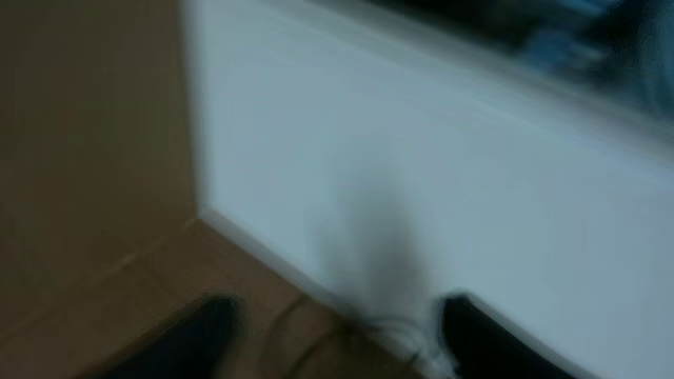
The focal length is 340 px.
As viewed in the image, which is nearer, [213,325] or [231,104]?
[213,325]

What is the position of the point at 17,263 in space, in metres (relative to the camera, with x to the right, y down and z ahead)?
(-0.344, 0.079, 0.362)

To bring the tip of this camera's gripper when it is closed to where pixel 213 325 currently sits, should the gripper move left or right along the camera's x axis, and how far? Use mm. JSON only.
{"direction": "left", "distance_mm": 31}

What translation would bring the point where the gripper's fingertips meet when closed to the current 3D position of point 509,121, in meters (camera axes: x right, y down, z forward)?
(0.135, -0.088, 0.174)

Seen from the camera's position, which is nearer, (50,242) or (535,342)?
(535,342)

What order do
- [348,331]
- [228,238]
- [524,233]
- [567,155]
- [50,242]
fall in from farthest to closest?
[228,238]
[348,331]
[50,242]
[524,233]
[567,155]

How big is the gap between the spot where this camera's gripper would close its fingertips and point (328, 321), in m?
0.42

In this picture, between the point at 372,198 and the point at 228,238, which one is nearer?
the point at 372,198

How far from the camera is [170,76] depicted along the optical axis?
1.327ft

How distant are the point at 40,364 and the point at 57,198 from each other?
189 mm

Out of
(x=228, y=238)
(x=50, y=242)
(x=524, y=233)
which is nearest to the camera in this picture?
(x=524, y=233)

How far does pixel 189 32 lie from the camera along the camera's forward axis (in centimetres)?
39.8

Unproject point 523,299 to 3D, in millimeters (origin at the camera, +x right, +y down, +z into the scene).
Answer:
(182, 108, 335)

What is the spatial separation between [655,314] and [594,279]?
4.8 cm

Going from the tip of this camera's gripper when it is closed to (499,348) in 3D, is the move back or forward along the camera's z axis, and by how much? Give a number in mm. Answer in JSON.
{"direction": "back", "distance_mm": 27}

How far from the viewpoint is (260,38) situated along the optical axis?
0.36 metres

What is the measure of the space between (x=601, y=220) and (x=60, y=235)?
537 mm

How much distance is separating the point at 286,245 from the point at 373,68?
1.009 ft

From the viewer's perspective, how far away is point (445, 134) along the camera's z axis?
0.30 meters

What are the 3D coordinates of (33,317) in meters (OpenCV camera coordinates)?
(-0.368, 0.153, 0.406)

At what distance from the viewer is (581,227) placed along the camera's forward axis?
0.904 feet

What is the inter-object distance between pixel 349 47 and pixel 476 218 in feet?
0.65

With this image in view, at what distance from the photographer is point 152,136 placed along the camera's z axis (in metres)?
0.42

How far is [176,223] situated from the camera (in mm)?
533

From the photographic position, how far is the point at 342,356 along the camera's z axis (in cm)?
45.2

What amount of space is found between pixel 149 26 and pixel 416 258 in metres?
0.38

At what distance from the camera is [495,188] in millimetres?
300
